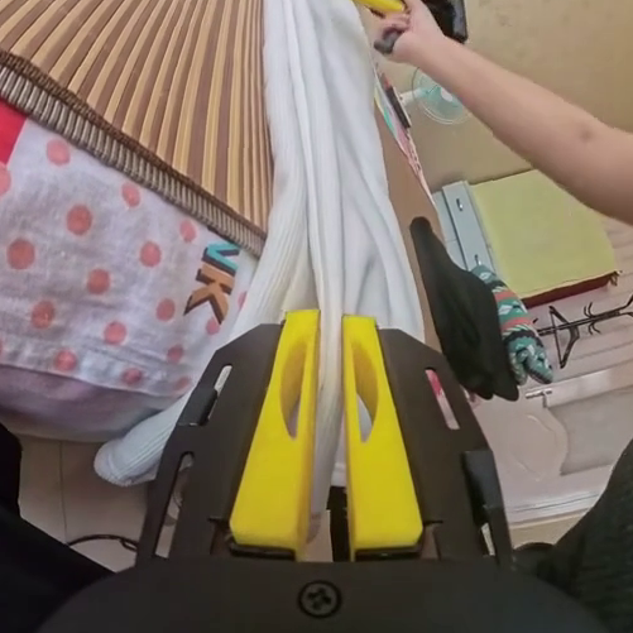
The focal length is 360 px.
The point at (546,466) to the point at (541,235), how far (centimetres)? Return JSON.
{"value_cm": 190.6}

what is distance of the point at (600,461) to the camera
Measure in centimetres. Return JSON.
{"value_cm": 217.9}

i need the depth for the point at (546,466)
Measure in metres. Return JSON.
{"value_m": 2.395}

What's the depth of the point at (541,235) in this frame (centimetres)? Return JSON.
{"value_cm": 247.7}

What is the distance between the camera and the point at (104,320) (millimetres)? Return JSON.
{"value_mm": 143}

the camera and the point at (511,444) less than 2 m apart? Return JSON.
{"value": false}

